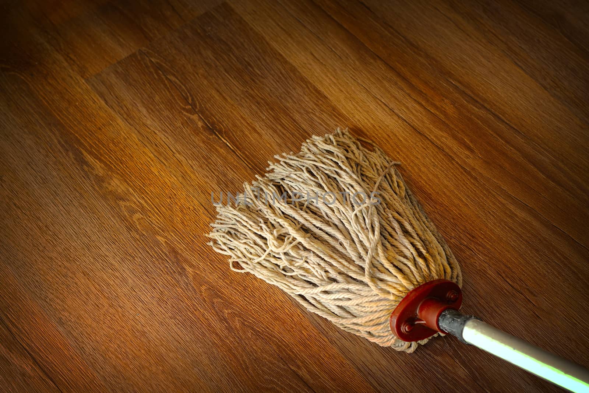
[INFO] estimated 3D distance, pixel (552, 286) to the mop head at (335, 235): 0.271 m
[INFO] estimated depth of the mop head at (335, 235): 0.718 m
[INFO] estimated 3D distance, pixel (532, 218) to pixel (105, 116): 0.561 m
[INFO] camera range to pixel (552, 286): 0.772 m
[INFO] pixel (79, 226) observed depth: 0.818 m
